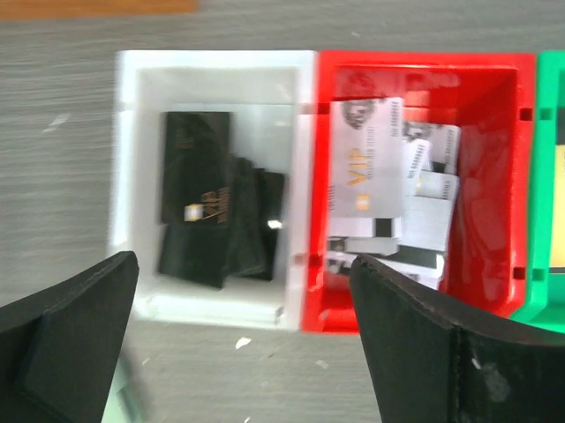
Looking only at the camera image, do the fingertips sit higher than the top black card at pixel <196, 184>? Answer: No.
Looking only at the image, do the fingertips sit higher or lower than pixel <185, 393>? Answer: The fingertips are higher in the image.
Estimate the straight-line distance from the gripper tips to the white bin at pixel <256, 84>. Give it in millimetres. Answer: Estimated at 150 mm.
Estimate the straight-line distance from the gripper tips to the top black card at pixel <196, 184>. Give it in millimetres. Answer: Estimated at 144 mm.
